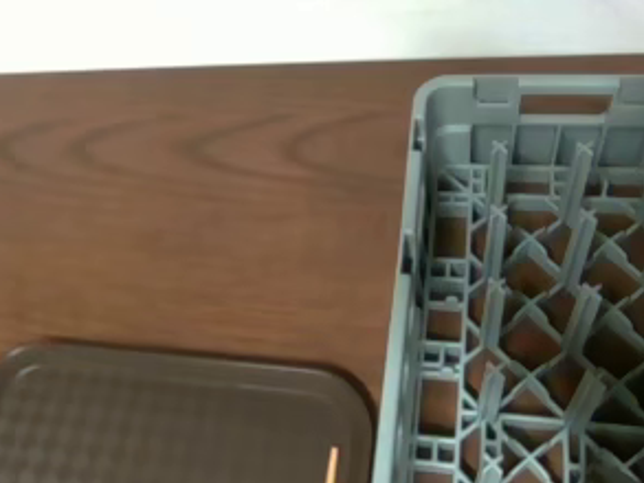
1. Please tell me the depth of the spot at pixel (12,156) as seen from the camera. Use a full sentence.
The z-distance from the camera to the spot at pixel (12,156) is 26.3 in.
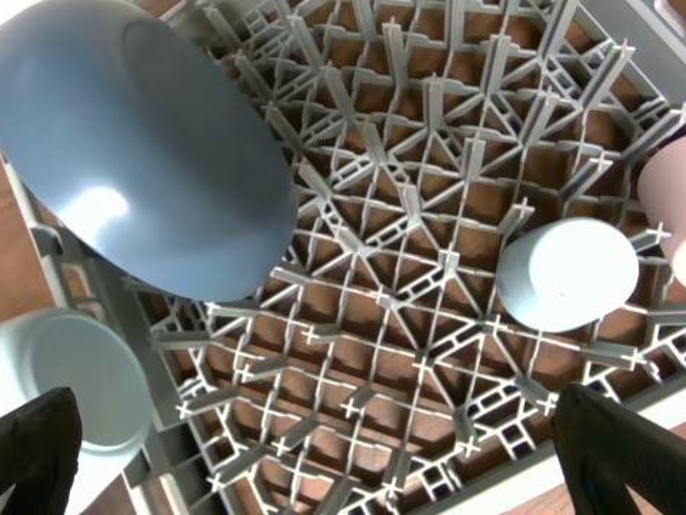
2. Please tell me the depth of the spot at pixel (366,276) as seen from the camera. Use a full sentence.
The z-distance from the camera to the spot at pixel (366,276) is 15.2 in.
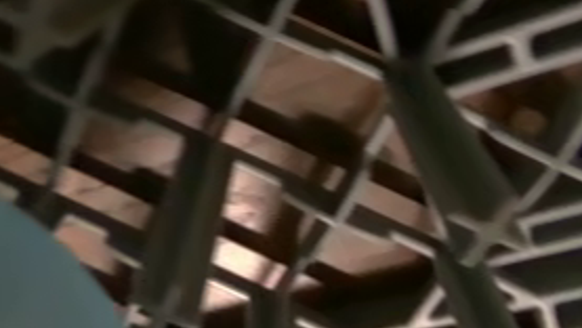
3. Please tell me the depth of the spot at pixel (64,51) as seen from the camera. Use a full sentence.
The z-distance from the camera to the spot at pixel (64,51) is 7.1 in.
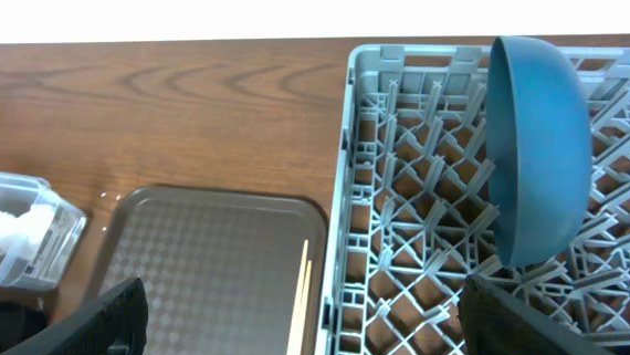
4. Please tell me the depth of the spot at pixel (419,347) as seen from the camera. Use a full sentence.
The z-distance from the camera to the spot at pixel (419,347) is 15.4 in.
